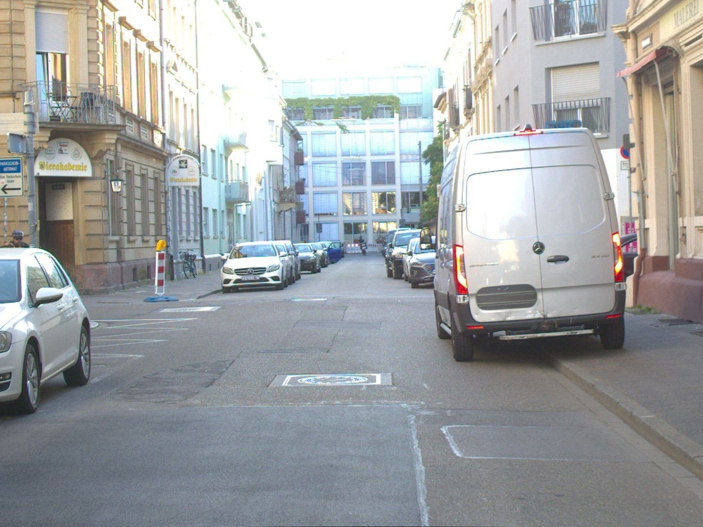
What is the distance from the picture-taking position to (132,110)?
43502 mm

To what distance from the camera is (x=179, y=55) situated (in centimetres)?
5429

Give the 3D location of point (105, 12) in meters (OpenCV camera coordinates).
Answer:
(-6.62, -6.69, 40.54)

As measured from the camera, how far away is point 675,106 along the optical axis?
79.1 ft

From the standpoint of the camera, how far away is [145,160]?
154 feet

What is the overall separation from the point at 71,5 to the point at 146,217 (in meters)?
8.81

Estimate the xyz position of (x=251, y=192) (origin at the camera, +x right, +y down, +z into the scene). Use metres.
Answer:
(-5.05, -3.53, 75.61)

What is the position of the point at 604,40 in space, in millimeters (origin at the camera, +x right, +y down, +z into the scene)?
(6556, -5747, 38913)

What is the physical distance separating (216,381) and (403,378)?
1971mm

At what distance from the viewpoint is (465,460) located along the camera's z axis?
394 inches

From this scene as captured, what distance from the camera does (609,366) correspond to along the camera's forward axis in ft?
52.4

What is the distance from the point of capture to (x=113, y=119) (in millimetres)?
40542

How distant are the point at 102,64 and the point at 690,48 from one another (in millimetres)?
22249

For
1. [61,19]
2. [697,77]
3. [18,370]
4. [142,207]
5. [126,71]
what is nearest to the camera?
[18,370]

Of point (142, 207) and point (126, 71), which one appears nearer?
point (126, 71)

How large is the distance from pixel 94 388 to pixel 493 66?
156 ft

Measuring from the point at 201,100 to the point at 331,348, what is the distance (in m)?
42.8

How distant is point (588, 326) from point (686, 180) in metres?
7.93

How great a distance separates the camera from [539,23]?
41505 mm

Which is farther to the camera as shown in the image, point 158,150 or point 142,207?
point 158,150

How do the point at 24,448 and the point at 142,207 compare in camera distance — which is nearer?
the point at 24,448

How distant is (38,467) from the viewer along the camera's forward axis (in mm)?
10001

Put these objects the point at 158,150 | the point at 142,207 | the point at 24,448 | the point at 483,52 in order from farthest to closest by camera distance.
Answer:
the point at 483,52
the point at 158,150
the point at 142,207
the point at 24,448
